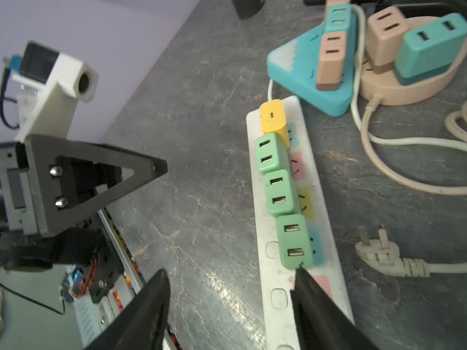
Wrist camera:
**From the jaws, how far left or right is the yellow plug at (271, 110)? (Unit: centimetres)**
5 centimetres to the right, approximately.

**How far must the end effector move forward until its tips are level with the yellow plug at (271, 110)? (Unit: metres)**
Roughly 0.17 metres.

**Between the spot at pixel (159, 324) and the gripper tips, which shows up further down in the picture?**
The spot at pixel (159, 324) is further down in the picture.

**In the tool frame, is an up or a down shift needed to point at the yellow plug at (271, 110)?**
The gripper should go up.

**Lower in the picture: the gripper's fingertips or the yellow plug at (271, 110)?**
In the picture, the gripper's fingertips appear lower than the yellow plug at (271, 110).

